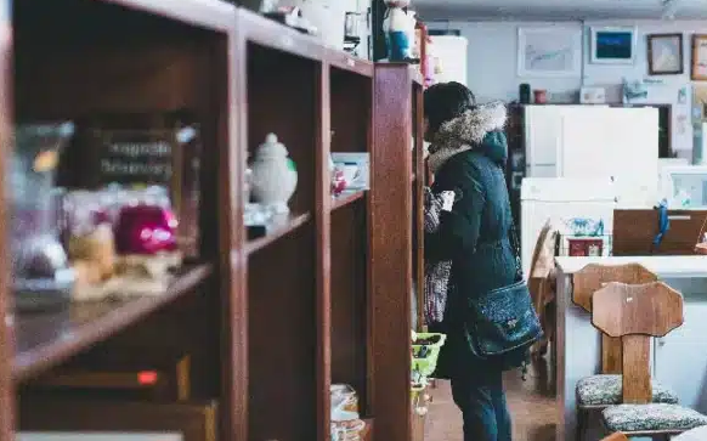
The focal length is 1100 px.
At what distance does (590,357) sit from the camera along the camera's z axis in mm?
4909

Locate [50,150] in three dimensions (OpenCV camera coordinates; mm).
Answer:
(-314, -73, 1187)

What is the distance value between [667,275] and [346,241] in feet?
7.98

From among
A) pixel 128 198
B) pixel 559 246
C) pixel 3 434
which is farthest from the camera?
pixel 559 246

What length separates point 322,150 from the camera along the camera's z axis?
217 cm

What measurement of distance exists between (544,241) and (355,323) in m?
4.66

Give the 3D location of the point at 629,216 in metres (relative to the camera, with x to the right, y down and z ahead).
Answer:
(1.85, -0.03, 7.23)

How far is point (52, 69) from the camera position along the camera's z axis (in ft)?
5.11

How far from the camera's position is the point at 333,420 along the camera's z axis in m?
2.72

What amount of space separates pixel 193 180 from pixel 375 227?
1650 mm

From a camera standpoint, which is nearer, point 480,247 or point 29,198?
point 29,198

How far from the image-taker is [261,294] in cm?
216

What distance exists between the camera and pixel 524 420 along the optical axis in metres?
6.14

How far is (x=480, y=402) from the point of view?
4.26 metres

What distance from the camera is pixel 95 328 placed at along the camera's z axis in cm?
106

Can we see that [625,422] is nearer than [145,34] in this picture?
No

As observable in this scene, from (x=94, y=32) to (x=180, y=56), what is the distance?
4.7 inches

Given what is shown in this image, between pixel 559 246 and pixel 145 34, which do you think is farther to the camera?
pixel 559 246

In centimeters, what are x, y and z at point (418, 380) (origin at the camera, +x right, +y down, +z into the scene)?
(23, 56, 382)

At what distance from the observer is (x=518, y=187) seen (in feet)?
35.5

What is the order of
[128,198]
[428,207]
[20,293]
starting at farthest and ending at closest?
[428,207], [128,198], [20,293]

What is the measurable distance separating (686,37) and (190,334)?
1043cm

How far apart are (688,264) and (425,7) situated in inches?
225
